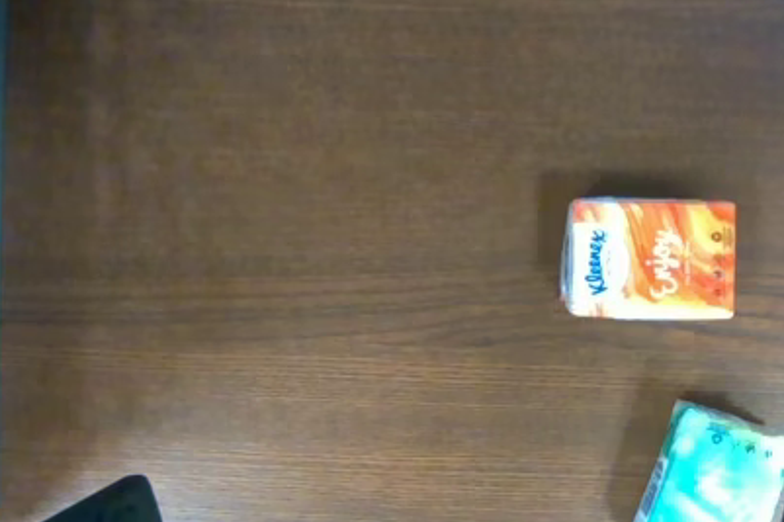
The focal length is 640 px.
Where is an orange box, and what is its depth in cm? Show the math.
Position in the image: (652, 249)
Edges: (564, 259), (734, 259)
Apparent span = 734 - 564 = 170 px
Physical span ≈ 7.7 cm
Depth = focal length · physical span / apparent span = 640 · 7.7 / 170 = 29.0 cm
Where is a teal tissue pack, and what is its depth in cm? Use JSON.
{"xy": [724, 464], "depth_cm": 28.5}
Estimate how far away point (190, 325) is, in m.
0.32
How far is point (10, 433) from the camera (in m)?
0.32
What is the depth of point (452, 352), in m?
0.32
